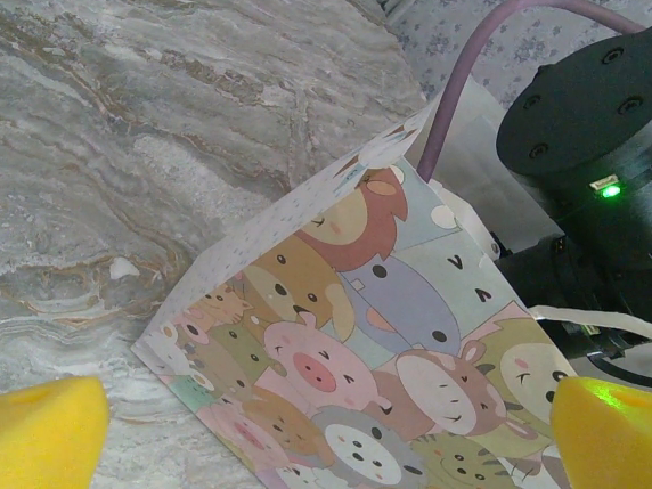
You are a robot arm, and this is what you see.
The distance from the camera to pixel column 617, row 445 is 74mm.
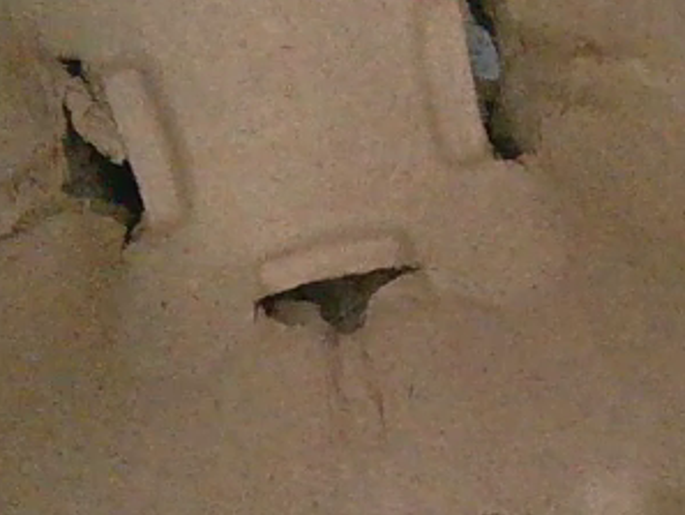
The distance from the camera to pixel column 88, row 160 is 107mm.
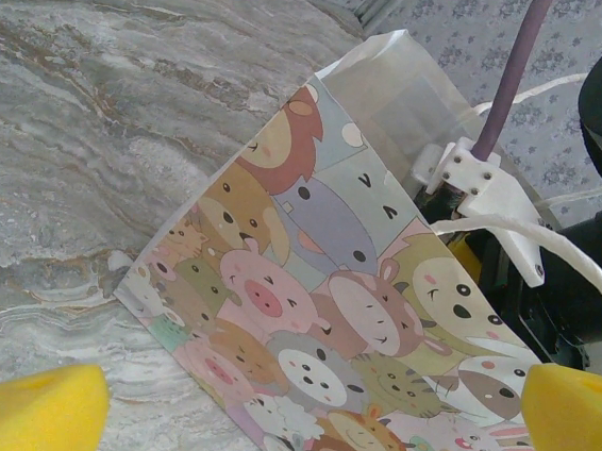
The distance from the camera to pixel column 481, row 427 is 199mm.
